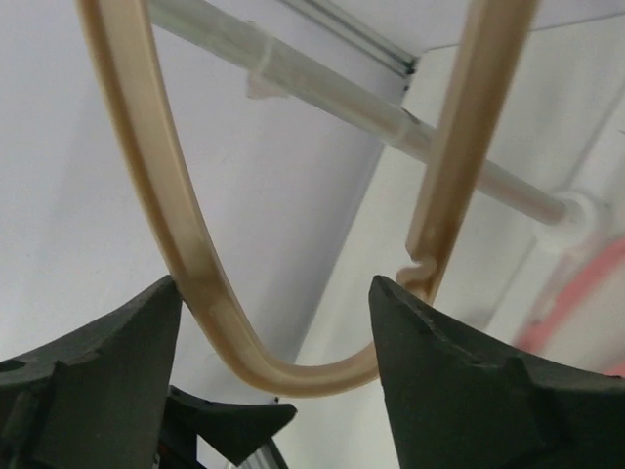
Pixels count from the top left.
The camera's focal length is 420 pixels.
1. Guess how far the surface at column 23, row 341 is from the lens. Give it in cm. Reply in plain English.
The surface at column 23, row 341 appears at a camera distance of 60.8 cm.
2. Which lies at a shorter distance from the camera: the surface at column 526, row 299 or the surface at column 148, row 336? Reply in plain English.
Checking the surface at column 526, row 299 against the surface at column 148, row 336, the one with less depth is the surface at column 148, row 336.
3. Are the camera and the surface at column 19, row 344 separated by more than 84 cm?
no
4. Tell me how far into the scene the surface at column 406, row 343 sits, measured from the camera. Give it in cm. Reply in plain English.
From the lens, the surface at column 406, row 343 is about 10.6 cm away.
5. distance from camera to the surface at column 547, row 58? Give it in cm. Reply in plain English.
Along the camera's viewing axis, the surface at column 547, row 58 is 48.5 cm out.
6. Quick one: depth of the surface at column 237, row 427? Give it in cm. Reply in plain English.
The surface at column 237, row 427 sits 38.2 cm from the camera.
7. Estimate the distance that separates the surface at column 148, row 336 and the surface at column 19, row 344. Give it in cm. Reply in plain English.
distance from the surface at column 148, row 336 to the surface at column 19, row 344 is roughly 66.1 cm
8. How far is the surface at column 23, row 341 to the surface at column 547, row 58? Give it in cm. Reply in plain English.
The straight-line distance between the surface at column 23, row 341 and the surface at column 547, row 58 is 79.8 cm.
